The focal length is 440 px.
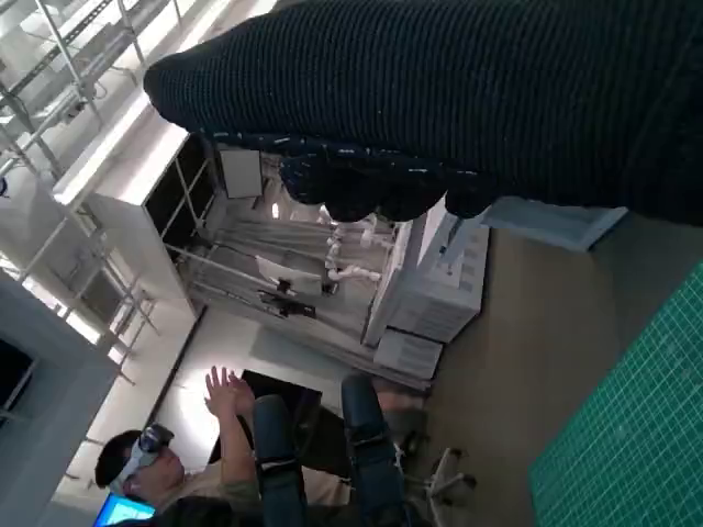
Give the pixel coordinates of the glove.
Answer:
(460, 100)

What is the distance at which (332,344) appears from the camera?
4.443m

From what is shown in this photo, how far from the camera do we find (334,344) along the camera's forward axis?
174.71 inches

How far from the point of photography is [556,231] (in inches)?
77.53

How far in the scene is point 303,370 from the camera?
4503mm

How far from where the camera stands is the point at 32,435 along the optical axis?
2.876m

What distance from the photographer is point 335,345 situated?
14.554 ft

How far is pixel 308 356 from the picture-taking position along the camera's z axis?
180.58 inches

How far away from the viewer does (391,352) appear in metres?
4.150
